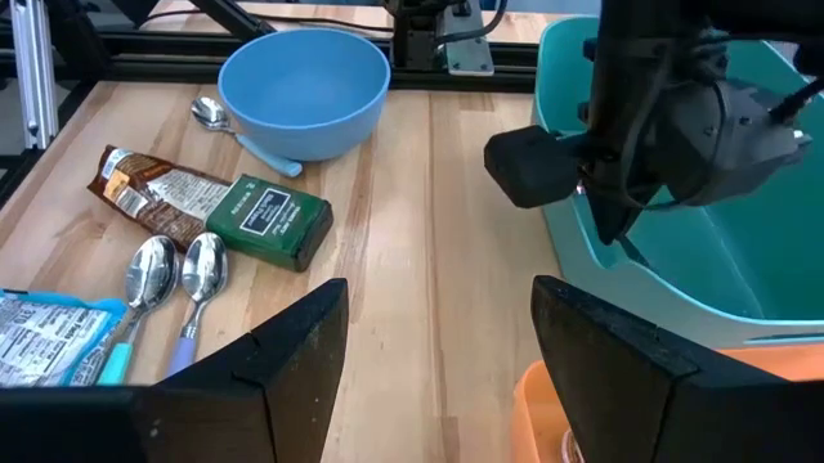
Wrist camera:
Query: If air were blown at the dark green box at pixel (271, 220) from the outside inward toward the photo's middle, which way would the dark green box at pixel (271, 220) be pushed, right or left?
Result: right
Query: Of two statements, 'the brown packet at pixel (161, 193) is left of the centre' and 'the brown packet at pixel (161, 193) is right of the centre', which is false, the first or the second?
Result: the second
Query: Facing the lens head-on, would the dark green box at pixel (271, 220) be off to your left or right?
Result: right
